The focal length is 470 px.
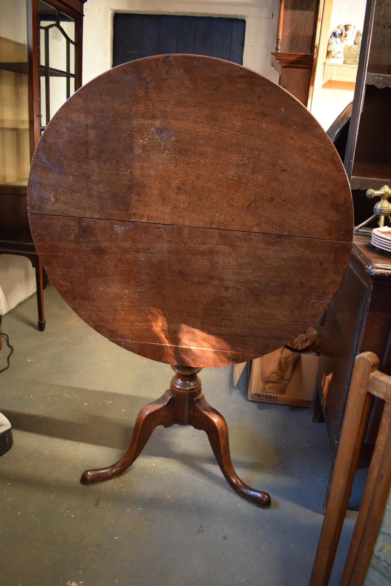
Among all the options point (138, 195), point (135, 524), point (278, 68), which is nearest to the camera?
point (138, 195)

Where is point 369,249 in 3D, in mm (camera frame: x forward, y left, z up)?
(1411, -528, 133)

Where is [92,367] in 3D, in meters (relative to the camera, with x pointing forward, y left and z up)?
(2.29, 0.50, -0.36)

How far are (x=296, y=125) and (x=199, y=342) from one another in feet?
2.01

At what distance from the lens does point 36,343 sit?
249 cm

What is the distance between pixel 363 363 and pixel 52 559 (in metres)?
1.04

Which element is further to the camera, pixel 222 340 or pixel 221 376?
pixel 221 376

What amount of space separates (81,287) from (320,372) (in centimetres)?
105

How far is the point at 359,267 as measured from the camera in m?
1.35

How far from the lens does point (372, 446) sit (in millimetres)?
1369

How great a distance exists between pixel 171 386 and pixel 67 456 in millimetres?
489

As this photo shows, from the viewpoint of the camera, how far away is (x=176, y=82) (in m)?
1.09

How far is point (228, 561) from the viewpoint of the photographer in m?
1.29

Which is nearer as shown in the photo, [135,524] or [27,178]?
[135,524]

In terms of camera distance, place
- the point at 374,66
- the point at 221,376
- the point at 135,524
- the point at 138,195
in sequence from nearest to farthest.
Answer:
the point at 138,195 → the point at 135,524 → the point at 374,66 → the point at 221,376

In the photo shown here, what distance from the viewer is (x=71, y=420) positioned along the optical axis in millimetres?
1862

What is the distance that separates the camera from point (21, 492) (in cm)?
148

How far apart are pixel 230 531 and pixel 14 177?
6.80 ft

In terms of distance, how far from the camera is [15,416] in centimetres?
186

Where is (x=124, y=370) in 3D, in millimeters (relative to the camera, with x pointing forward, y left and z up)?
(2275, 348, -379)

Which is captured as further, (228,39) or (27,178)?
(228,39)

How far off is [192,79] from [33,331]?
6.35ft

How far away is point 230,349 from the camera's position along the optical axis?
129 centimetres
